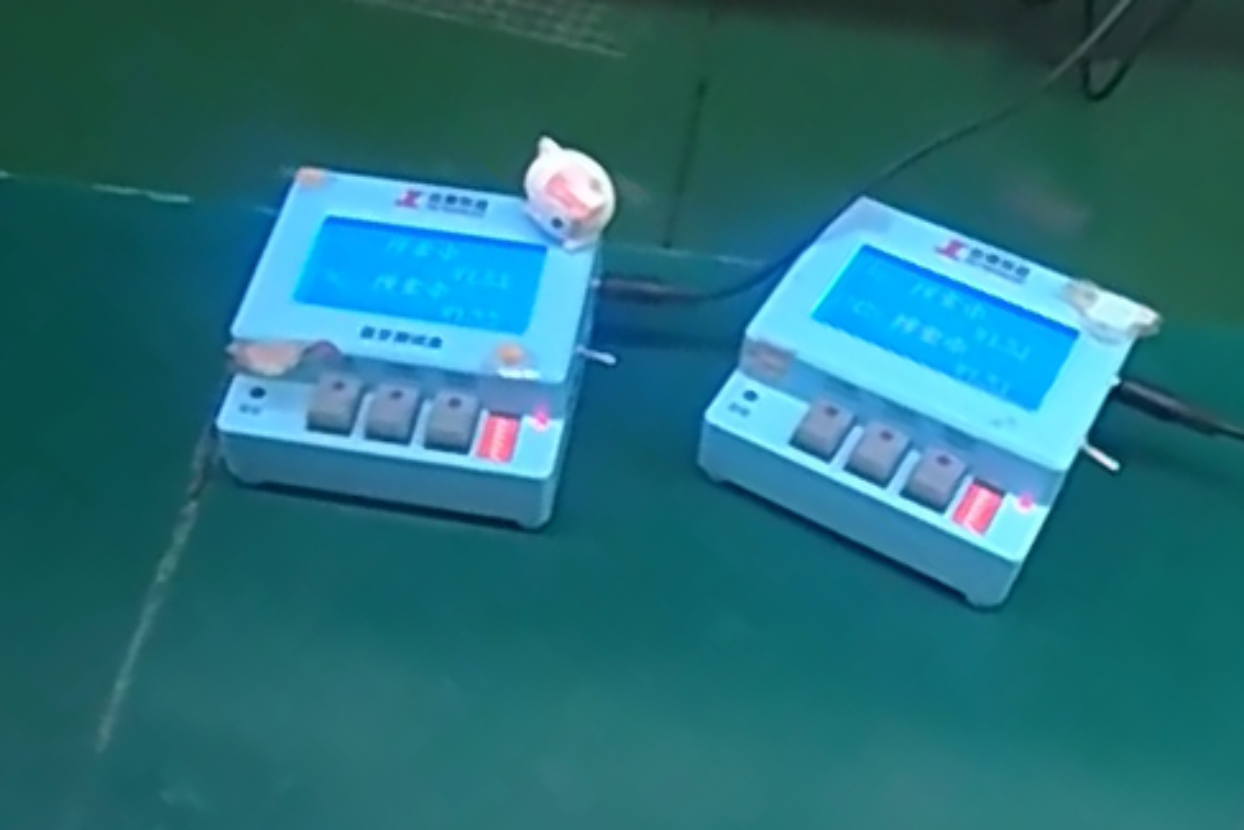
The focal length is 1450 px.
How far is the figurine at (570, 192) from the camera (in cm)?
45.3
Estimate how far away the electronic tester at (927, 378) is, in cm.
45.2
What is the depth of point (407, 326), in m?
0.431
